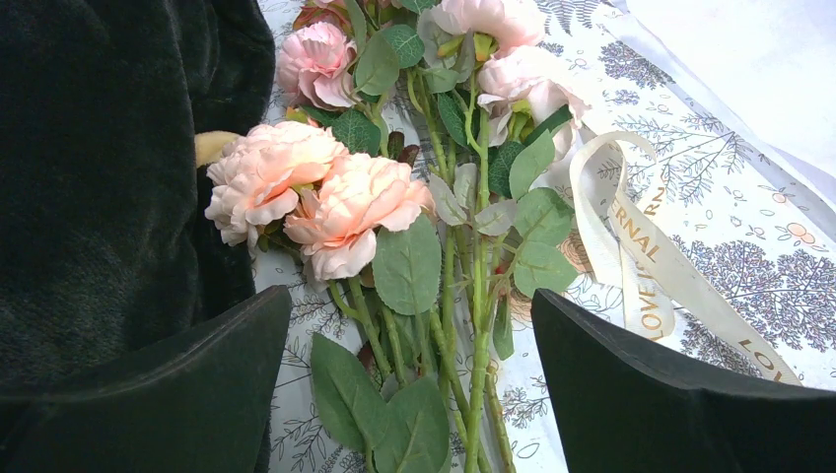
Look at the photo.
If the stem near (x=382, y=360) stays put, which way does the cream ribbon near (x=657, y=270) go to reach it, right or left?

left

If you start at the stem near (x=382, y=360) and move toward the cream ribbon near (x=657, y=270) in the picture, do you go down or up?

up

